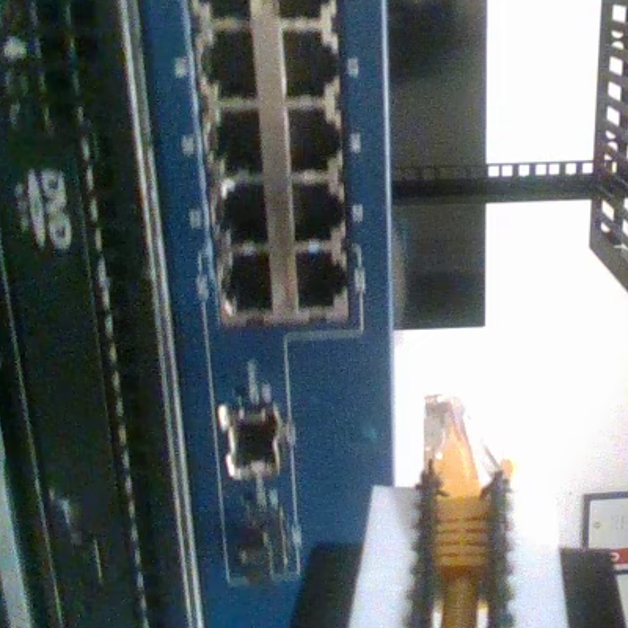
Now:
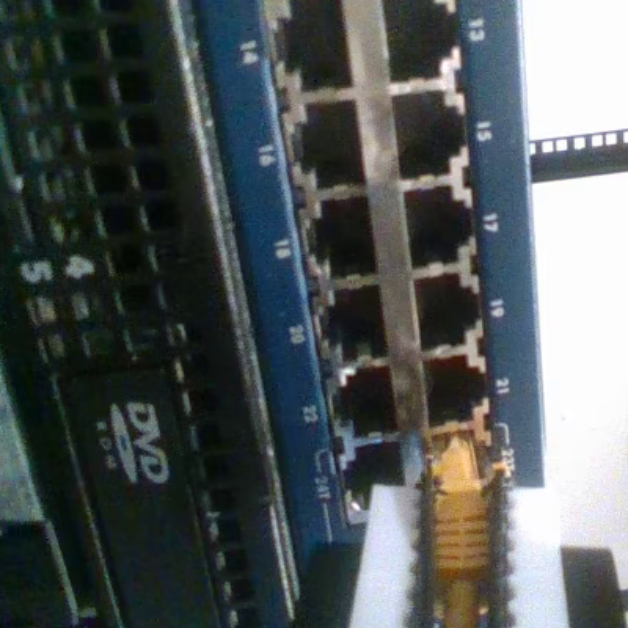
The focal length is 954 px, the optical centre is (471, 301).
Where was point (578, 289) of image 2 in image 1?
[527, 339]
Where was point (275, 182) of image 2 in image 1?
[179, 9]
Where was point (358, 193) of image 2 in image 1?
[247, 27]
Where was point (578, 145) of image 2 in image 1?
[522, 172]
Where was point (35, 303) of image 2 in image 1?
out of view
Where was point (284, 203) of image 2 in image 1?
[186, 28]
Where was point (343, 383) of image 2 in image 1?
[225, 194]
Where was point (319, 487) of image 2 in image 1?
[200, 284]
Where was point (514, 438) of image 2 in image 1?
[366, 260]
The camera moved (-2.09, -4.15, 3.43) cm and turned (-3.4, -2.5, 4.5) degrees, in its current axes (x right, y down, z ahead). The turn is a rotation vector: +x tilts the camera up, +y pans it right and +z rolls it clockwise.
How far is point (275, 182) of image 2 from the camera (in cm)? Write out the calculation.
Match in image 1: (179, 9)
Lens distortion: small
Without the rotation = (179, 9) rotated by (3.4, 2.5, -4.5) degrees = (195, -27)
Parallax in y = -27 − 182 = -209 px
Pixels from centre = -27 − 301 = -328 px
Depth = (focal length × move down − pixels from centre × move ahead) / parallax = (954 × (-4.15) − (-328) × 3.43) / (-209) = (-3959.1 − (-1125.04)) / (-209) = -2834.06 / (-209) = 13.6 cm
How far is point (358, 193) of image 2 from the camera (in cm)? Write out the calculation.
Match in image 1: (247, 27)
Lens distortion: small
Without the rotation = (247, 27) rotated by (3.4, 2.5, -4.5) degrees = (264, -15)
Parallax in y = -15 − 193 = -208 px
Pixels from centre = -15 − 301 = -316 px
Depth = (focal length × move down − pixels from centre × move ahead) / parallax = (954 × (-4.15) − (-316) × 3.43) / (-208) = (-3959.1 − (-1083.88)) / (-208) = -2875.22 / (-208) = 13.8 cm
